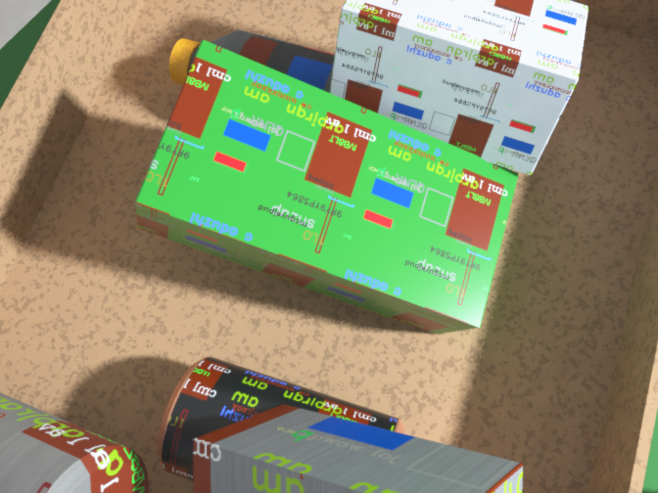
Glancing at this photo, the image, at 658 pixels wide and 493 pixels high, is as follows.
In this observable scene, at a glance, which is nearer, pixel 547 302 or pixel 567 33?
pixel 567 33

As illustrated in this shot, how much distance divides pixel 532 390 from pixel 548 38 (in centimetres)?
20.5

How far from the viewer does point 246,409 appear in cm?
36.0

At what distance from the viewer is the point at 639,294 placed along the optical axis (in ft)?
1.320

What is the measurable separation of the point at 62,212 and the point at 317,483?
0.295m

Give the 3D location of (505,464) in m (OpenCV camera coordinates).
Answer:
(0.073, 0.090, 0.282)

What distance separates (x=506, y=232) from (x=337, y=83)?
0.496 feet

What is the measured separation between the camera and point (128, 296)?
0.454 meters

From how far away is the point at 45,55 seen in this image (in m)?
0.438

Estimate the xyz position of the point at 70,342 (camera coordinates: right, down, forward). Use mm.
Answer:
(-164, 61, 447)

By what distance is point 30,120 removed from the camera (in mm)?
443

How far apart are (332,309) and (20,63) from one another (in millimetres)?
303

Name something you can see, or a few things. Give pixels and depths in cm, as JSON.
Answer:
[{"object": "box", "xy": [326, 195], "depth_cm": 36.4}]

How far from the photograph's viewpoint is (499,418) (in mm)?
408

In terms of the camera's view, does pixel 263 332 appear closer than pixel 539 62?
No

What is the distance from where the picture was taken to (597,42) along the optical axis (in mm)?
486

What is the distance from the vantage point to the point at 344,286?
376mm
